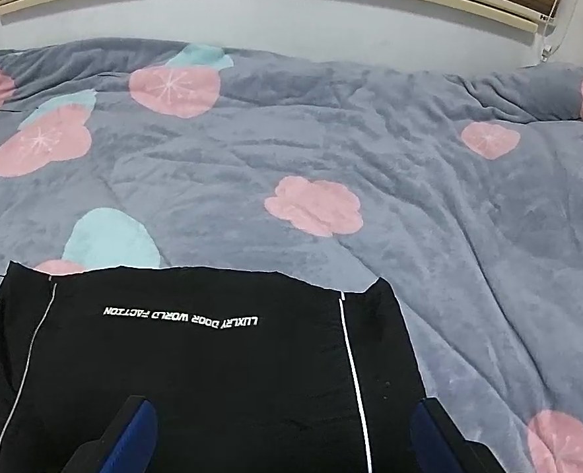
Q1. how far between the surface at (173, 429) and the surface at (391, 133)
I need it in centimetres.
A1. About 62.8cm.

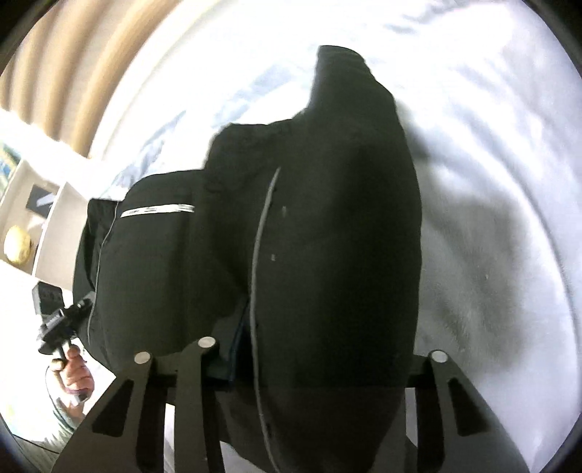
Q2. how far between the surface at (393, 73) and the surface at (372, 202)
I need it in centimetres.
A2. About 19.6cm.

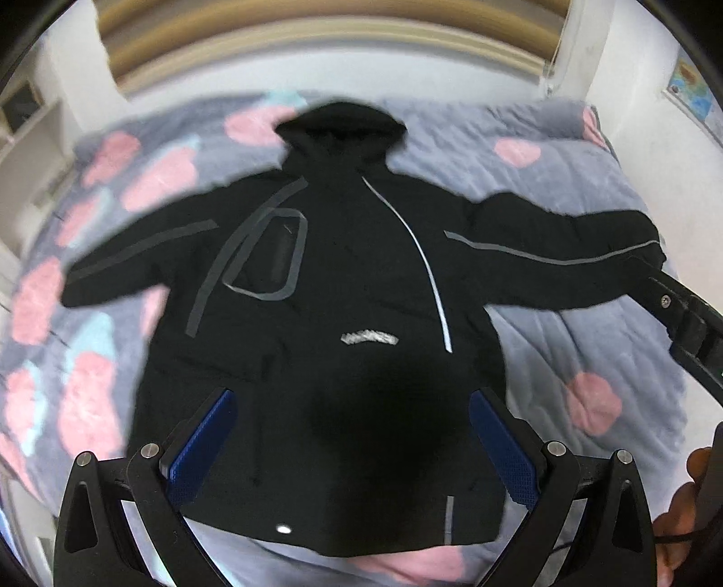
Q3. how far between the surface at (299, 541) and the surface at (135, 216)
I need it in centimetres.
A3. About 66.4cm.

